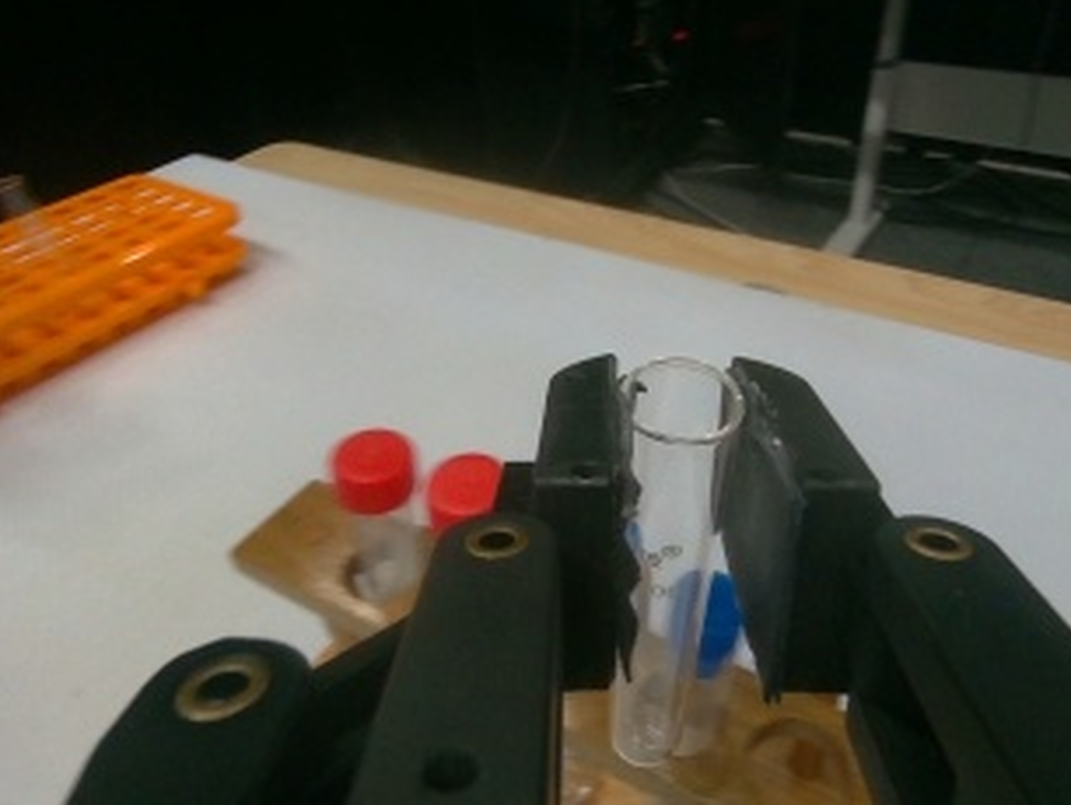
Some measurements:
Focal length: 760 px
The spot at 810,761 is 3.5 in above the table.
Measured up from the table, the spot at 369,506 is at 4.9 in.
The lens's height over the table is 10.1 in.
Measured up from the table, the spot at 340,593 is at 3.4 in.
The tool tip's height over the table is 7.0 in.
